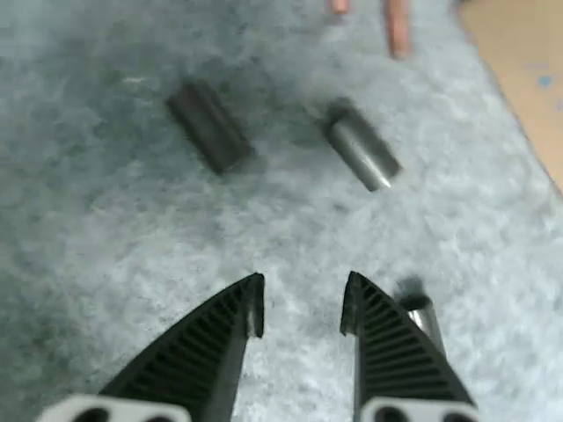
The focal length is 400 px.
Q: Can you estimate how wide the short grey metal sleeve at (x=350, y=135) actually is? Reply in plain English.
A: Edge to edge, the short grey metal sleeve at (x=350, y=135) spans 19 mm.
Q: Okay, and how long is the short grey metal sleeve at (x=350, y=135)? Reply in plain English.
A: The physical length of the short grey metal sleeve at (x=350, y=135) comes to roughly 42 mm.
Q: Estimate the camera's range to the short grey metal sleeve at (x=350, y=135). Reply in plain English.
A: From the look of it, the short grey metal sleeve at (x=350, y=135) is 163 mm from the camera.
